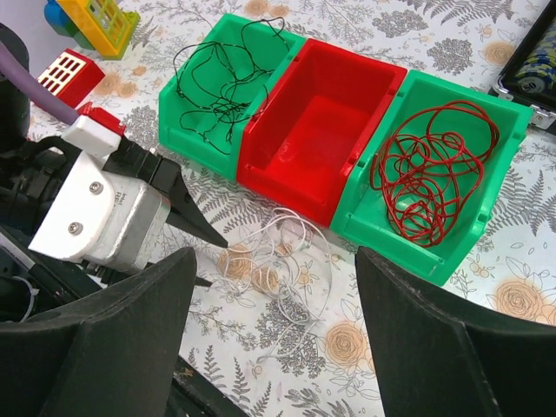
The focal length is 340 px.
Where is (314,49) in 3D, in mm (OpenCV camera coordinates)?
(41, -185, 386)

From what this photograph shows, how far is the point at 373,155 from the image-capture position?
0.322m

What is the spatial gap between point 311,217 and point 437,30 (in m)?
0.331

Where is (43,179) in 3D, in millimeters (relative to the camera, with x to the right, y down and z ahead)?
(-146, -21, 211)

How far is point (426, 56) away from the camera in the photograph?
0.451 meters

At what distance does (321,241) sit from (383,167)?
0.104 m

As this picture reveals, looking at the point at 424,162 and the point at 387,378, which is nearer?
the point at 387,378

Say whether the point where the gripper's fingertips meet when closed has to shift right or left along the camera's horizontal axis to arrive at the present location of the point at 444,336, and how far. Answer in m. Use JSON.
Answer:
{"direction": "right", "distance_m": 0.036}

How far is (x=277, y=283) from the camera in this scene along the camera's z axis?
37.1 centimetres

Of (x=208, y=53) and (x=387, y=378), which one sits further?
(x=208, y=53)

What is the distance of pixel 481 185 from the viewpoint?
12.22 inches

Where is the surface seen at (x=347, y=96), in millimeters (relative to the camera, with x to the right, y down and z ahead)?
(85, -143, 421)

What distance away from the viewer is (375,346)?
0.121 meters

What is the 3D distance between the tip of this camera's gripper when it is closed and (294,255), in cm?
23.3

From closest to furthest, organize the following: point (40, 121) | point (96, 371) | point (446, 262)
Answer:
point (96, 371)
point (446, 262)
point (40, 121)

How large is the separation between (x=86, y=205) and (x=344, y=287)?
0.261m

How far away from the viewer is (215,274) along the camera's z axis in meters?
0.386

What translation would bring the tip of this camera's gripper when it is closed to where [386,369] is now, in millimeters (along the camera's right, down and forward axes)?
(36, 31, -41)

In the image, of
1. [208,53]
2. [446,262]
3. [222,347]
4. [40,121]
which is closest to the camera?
[446,262]

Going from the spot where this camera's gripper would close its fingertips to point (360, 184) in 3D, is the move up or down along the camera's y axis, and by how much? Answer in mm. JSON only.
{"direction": "up", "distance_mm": 46}

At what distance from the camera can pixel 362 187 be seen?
0.348m

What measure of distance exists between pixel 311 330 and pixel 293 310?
27 mm

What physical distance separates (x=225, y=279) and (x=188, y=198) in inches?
5.84

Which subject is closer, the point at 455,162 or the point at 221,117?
the point at 455,162

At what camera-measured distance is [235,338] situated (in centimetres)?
35.7

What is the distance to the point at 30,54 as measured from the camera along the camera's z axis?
580mm

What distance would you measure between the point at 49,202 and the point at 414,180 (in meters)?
0.338
